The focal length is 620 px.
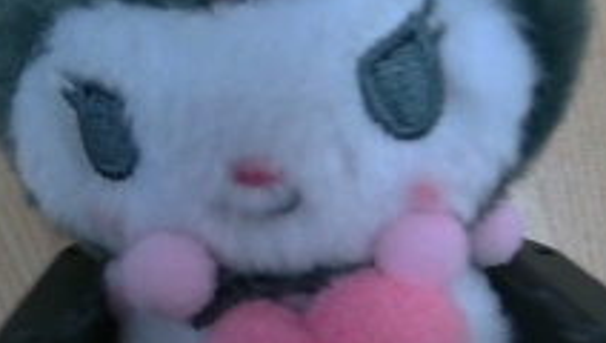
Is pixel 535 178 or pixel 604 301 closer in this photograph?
pixel 604 301

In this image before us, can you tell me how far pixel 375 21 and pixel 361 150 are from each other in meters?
0.01

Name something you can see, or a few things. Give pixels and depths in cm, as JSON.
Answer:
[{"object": "small plush doll", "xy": [287, 224], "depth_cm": 6.5}]

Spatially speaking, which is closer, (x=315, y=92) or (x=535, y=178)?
(x=315, y=92)

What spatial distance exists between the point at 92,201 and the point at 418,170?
3.5 cm

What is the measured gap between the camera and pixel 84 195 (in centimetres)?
6.6

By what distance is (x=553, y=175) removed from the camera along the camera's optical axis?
11.6cm

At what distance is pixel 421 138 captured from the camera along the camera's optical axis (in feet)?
0.21

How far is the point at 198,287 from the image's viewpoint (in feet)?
0.21

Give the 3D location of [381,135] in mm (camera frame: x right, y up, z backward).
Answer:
(8, 3, -64)

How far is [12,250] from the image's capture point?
106 millimetres

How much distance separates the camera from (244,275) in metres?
0.07

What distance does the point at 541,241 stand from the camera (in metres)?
0.12

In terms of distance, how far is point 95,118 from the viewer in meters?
0.06

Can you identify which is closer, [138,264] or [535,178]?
[138,264]

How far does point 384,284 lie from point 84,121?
36 mm

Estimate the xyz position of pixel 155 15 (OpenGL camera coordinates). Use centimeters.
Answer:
(-1.4, 1.5, -6.1)
